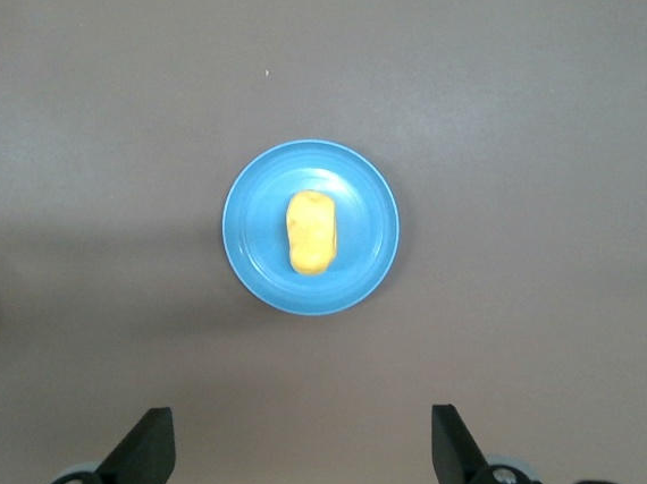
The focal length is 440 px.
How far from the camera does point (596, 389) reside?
533 mm

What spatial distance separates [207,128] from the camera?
1.646 ft

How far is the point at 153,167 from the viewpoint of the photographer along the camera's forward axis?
511 millimetres

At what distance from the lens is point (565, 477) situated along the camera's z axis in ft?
1.814

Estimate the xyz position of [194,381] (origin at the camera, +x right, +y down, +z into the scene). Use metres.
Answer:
(-0.162, 0.176, 0.550)

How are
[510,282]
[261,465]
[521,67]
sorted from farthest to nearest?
1. [261,465]
2. [510,282]
3. [521,67]

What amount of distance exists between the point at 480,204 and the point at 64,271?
503 millimetres

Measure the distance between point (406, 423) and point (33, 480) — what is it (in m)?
0.502

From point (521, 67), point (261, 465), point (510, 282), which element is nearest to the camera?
point (521, 67)

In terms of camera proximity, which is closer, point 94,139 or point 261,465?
point 94,139

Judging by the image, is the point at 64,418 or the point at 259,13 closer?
the point at 259,13

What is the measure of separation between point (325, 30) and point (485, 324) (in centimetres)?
38.6

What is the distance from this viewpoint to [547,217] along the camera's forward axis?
0.503 metres

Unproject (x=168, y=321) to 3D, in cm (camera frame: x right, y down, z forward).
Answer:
(-19.0, 9.8, 53.9)

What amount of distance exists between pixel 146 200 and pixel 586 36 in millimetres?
522

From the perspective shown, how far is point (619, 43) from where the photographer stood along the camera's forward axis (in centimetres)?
47.1

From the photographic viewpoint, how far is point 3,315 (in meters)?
0.545

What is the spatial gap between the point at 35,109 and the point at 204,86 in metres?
0.196

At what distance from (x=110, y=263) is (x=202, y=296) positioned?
0.117m

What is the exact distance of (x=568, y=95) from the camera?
0.481 m

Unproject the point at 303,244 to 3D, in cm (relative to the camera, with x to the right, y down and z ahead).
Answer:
(-2.1, 0.3, 46.0)

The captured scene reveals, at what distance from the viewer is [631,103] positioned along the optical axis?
480 mm
